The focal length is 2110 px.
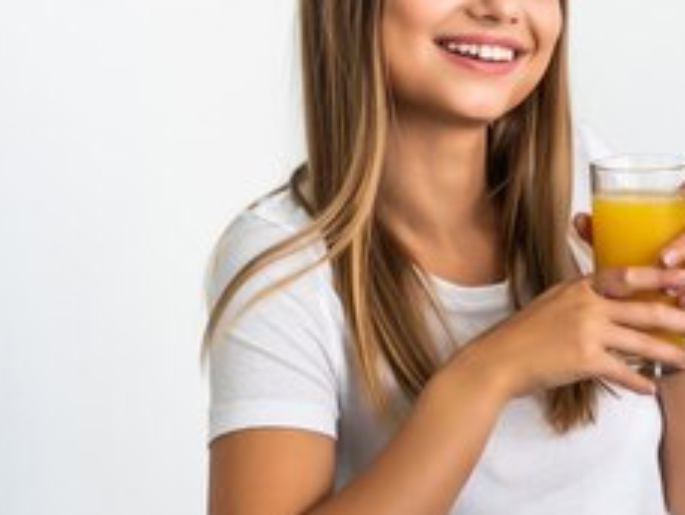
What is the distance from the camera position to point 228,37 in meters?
2.88

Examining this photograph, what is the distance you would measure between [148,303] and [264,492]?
1218mm

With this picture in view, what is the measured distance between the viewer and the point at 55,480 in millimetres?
2689

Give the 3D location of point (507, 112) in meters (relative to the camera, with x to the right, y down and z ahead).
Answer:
(0.15, -0.13, 1.87)

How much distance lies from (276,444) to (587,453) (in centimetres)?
30

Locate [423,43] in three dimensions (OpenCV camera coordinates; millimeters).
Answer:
(67, -178, 1766)

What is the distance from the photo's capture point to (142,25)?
9.10ft

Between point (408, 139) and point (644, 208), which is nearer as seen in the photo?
point (644, 208)

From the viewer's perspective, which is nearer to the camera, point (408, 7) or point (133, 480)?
point (408, 7)

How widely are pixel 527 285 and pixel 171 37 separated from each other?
43.5 inches

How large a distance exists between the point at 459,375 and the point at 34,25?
1.20 m

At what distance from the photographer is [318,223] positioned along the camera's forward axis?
5.69 feet

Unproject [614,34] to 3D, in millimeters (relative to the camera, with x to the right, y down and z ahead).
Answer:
(341, -279, 2652)

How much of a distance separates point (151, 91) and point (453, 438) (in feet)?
4.39

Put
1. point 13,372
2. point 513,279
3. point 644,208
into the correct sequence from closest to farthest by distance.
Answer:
1. point 644,208
2. point 513,279
3. point 13,372

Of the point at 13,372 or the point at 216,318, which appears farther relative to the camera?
the point at 13,372

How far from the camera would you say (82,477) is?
273 centimetres

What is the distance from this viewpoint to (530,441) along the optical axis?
174 centimetres

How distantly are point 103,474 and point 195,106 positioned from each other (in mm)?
509

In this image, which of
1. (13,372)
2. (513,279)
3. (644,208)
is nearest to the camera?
(644,208)

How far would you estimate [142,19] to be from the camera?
2.77 m

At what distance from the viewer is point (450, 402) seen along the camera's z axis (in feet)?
5.08

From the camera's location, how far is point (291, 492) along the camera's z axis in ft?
5.27
